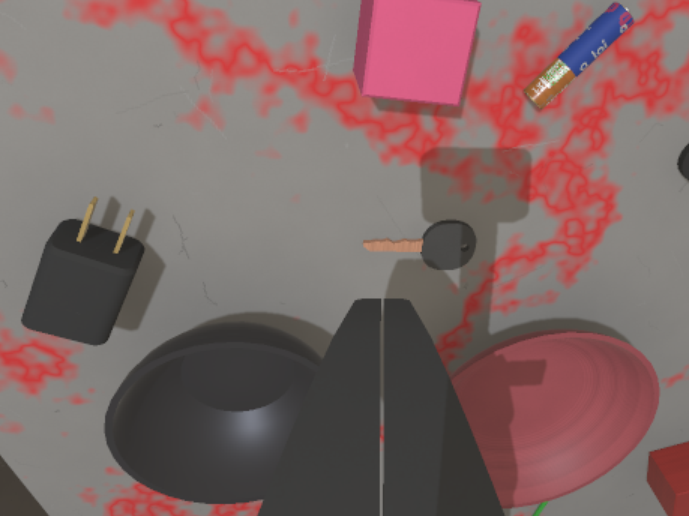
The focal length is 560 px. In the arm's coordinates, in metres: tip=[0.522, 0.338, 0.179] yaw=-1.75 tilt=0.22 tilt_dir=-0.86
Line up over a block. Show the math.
Block: at (413, 41)
Going straight down, the gripper lands at: (353, 174)
Error right in the picture ≈ 0.016 m
Error up in the picture ≈ 0.059 m
Picture right, in the arm's axes = (cos(yaw), sin(yaw)) = (cos(-1.75), sin(-1.75)) = (-0.178, -0.984)
Picture up, in the arm's axes = (-sin(yaw), cos(yaw)) = (0.984, -0.178)
Move = error right × picture right + error up × picture up = 0.016 × (-0.178, -0.984) + 0.059 × (0.984, -0.178) = (0.055, -0.026) m
New position = tip + move = (0.522, 0.338) + (0.055, -0.026) = (0.577, 0.312) m
Distance to move = √(0.055² + (-0.026)²) = 0.061 m
Lined up to begin with (within 0.02 m)? 0.061 ≥ 0.02, so no
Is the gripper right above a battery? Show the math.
Battery: at (580, 54)
Going straight down, the gripper lands at: (353, 174)
Error right in the picture ≈ 0.083 m
Error up in the picture ≈ 0.049 m
Picture right, in the arm's axes = (cos(yaw), sin(yaw)) = (cos(-1.75), sin(-1.75)) = (-0.178, -0.984)
Picture up, in the arm's axes = (-sin(yaw), cos(yaw)) = (0.984, -0.178)
Move = error right × picture right + error up × picture up = 0.083 × (-0.178, -0.984) + 0.049 × (0.984, -0.178) = (0.033, -0.090) m
New position = tip + move = (0.522, 0.338) + (0.033, -0.090) = (0.555, 0.248) m
Distance to move = √(0.033² + (-0.090)²) = 0.096 m
Lined up (within 0.02 m)? 0.096 ≥ 0.02, so no
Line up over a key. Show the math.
Key: at (436, 245)
Going straight down, the gripper lands at: (353, 174)
Error right in the picture ≈ 0.035 m
Error up in the picture ≈ -0.034 m
Picture right, in the arm's axes = (cos(yaw), sin(yaw)) = (cos(-1.75), sin(-1.75)) = (-0.178, -0.984)
Picture up, in the arm's axes = (-sin(yaw), cos(yaw)) = (0.984, -0.178)
Move = error right × picture right + error up × picture up = 0.035 × (-0.178, -0.984) + (-0.034) × (0.984, -0.178) = (-0.040, -0.028) m
New position = tip + move = (0.522, 0.338) + (-0.040, -0.028) = (0.482, 0.310) m
Distance to move = √((-0.040)² + (-0.028)²) = 0.049 m
Lined up to begin with (within 0.02 m)? 0.049 ≥ 0.02, so no
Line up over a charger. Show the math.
Charger: at (83, 279)
Going straight down, the gripper lands at: (353, 174)
Error right in the picture ≈ -0.099 m
Error up in the picture ≈ -0.024 m
Picture right, in the arm's axes = (cos(yaw), sin(yaw)) = (cos(-1.75), sin(-1.75)) = (-0.178, -0.984)
Picture up, in the arm's axes = (-sin(yaw), cos(yaw)) = (0.984, -0.178)
Move = error right × picture right + error up × picture up = -0.099 × (-0.178, -0.984) + (-0.024) × (0.984, -0.178) = (-0.006, 0.102) m
New position = tip + move = (0.522, 0.338) + (-0.006, 0.102) = (0.516, 0.440) m
Distance to move = √((-0.006)² + 0.102²) = 0.102 m
Lined up to begin with (within 0.02 m)? 0.102 ≥ 0.02, so no
